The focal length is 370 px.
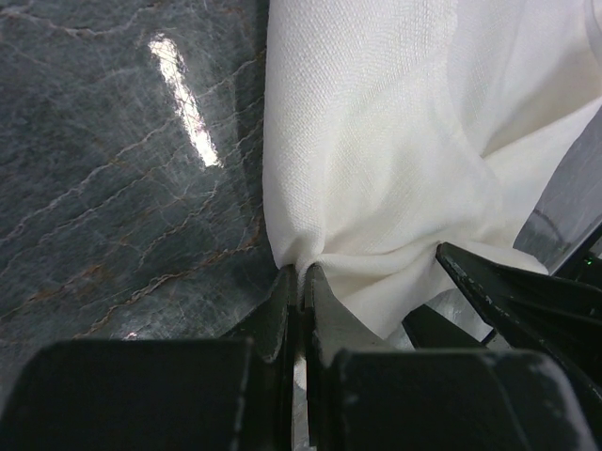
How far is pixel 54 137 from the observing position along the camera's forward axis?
3.35 inches

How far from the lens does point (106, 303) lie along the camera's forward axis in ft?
0.364

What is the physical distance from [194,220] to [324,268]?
2.27 inches

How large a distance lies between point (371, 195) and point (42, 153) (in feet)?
0.379

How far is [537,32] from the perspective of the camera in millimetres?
190

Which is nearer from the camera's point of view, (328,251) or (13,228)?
(13,228)

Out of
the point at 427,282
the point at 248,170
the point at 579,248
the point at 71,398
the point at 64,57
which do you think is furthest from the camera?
the point at 579,248

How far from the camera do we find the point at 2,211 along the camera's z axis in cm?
8.5

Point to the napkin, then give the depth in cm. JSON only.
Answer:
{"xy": [376, 141], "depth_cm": 14.7}

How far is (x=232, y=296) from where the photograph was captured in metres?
0.142

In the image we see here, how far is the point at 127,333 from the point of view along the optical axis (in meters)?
0.120

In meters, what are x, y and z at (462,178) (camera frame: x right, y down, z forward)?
(0.083, -0.026, 0.195)

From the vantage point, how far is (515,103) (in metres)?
0.207

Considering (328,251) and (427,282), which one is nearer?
(328,251)

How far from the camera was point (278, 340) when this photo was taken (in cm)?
7.6

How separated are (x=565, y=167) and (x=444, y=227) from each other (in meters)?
0.196

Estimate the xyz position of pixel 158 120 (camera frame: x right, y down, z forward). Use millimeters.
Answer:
(-39, -28, 98)

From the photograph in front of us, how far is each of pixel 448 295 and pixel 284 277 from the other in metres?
0.183
